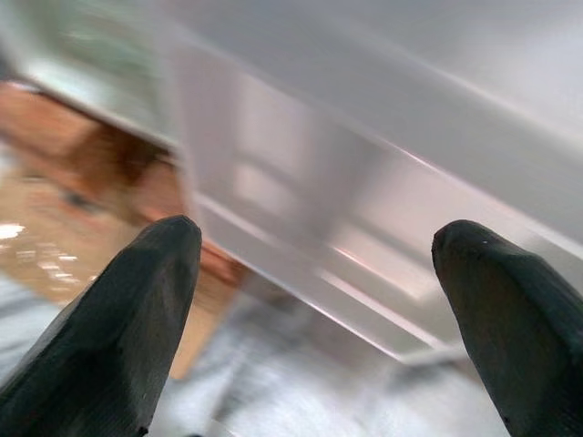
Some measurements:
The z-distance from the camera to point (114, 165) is 31.8 inches.
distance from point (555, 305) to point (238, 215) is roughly 14.3 inches
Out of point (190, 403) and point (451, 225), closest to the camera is point (451, 225).
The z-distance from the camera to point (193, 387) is 26.6 inches.
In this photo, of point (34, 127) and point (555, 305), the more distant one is point (34, 127).
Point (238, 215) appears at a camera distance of 16.1 inches.
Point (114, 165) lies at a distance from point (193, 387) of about 19.5 inches.
